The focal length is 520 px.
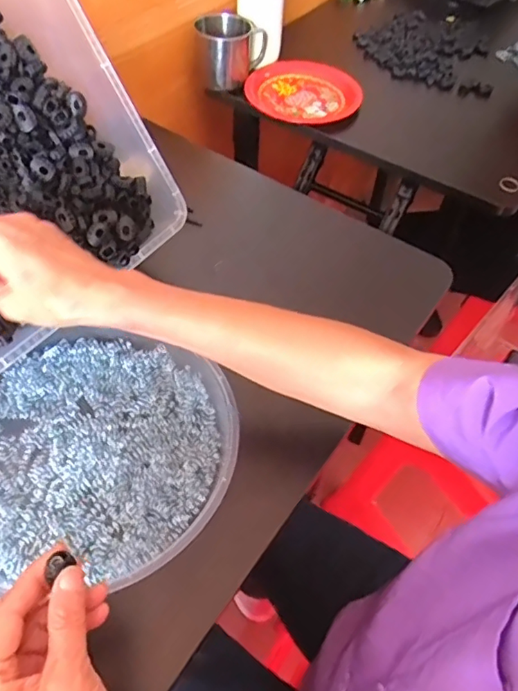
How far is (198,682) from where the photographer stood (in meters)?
0.48

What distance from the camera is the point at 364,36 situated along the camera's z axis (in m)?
0.90

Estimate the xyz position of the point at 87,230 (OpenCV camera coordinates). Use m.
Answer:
(-0.152, -0.102, 0.467)

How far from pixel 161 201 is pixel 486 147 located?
0.60 m

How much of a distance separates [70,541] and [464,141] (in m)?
0.83

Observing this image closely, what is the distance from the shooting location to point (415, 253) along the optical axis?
59.7 centimetres

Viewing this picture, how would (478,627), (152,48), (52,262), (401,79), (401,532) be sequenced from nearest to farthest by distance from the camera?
(478,627)
(52,262)
(152,48)
(401,79)
(401,532)

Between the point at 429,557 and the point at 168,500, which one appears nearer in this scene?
the point at 429,557

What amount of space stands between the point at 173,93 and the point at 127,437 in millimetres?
579

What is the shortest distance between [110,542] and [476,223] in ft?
2.56

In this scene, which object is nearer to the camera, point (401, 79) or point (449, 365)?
point (449, 365)

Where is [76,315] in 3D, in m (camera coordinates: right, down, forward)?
(-0.120, -0.020, 0.344)

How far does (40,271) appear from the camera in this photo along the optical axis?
336mm

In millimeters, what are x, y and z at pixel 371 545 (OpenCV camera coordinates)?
(134, 239, 627)

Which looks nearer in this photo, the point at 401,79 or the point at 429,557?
the point at 429,557

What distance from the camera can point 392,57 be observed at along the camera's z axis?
2.831ft

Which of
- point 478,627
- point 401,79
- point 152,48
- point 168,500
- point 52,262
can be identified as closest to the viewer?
point 478,627

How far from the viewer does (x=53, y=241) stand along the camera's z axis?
1.150 ft

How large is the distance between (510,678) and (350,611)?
29.3cm

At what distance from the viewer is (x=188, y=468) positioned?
0.41m

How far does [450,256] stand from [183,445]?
2.437 feet

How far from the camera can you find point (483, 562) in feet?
0.97

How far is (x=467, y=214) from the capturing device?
87.8cm
